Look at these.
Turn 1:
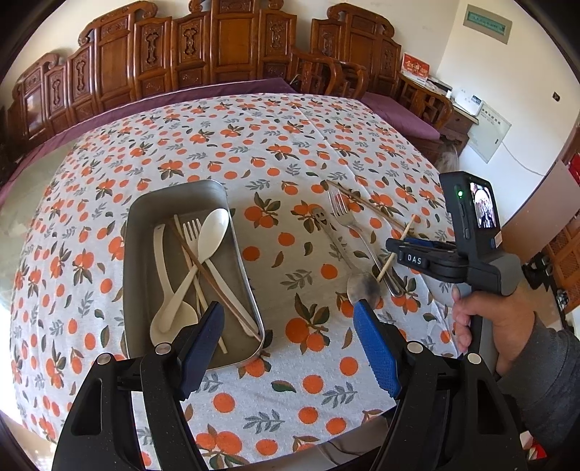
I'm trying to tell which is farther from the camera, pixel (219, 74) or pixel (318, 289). Pixel (219, 74).
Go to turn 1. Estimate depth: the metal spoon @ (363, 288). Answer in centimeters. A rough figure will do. 26 centimetres.
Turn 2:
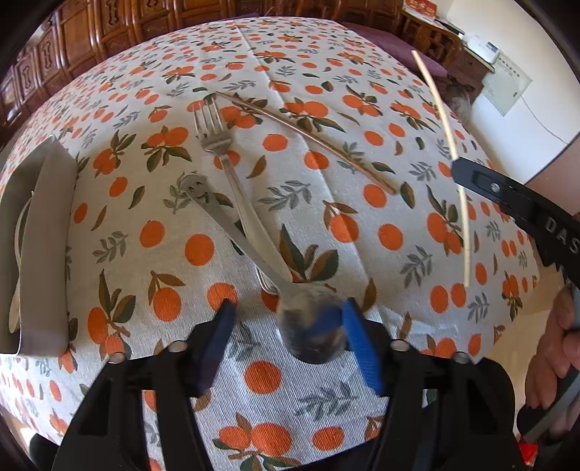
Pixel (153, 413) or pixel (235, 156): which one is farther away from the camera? Pixel (235, 156).
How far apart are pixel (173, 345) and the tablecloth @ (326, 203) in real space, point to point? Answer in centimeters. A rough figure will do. 13 centimetres.
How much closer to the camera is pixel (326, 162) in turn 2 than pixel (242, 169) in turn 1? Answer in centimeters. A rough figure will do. 18 centimetres.
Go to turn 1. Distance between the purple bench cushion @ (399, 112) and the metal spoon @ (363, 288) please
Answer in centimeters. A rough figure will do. 119 centimetres.
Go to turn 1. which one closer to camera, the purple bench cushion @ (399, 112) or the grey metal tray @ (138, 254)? The grey metal tray.
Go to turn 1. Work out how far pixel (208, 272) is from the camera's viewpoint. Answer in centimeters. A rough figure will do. 24 centimetres.
